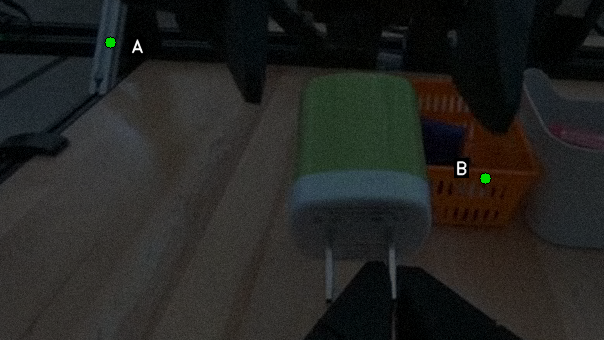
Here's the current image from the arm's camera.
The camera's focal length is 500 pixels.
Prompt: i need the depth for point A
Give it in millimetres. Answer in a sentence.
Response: I'd estimate 582 millimeters.

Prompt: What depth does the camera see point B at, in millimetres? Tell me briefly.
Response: Estimated at 313 millimeters.

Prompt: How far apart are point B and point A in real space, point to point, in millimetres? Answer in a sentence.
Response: They're about 450 millimeters apart.

